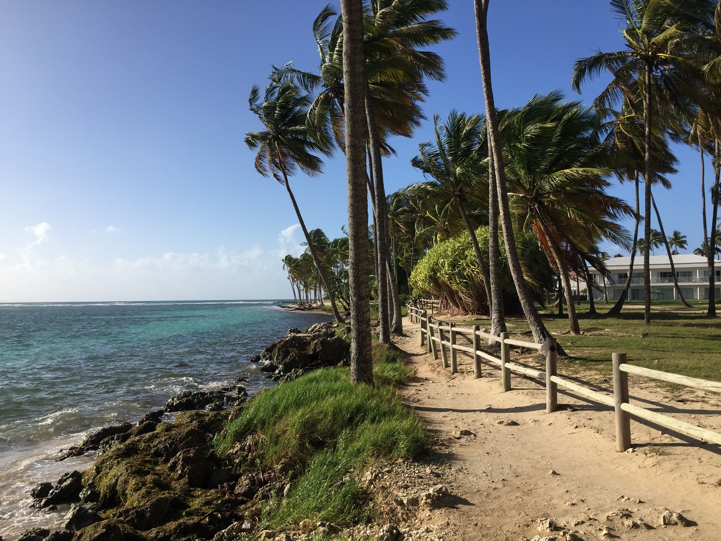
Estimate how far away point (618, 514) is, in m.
3.756
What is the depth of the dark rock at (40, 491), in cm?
620.7
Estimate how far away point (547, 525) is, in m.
3.672
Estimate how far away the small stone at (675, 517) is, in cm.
356.6
